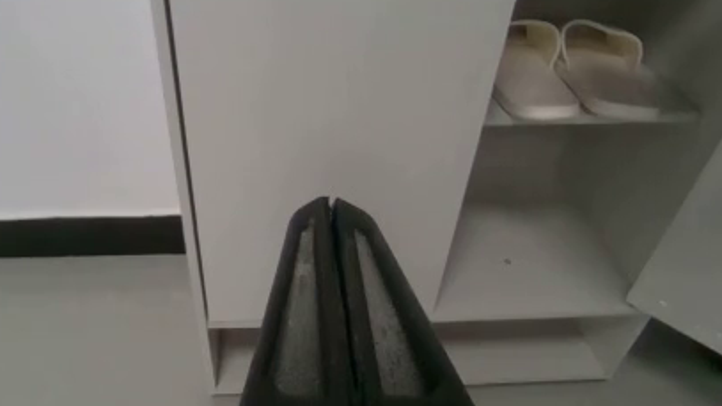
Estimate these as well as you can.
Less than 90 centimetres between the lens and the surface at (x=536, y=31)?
yes
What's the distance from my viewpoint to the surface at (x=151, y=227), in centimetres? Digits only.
76
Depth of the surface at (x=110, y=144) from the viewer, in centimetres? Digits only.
68
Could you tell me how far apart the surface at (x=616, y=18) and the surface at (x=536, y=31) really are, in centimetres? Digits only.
15
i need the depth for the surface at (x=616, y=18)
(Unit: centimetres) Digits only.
68
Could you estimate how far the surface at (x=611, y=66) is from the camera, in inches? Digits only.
23
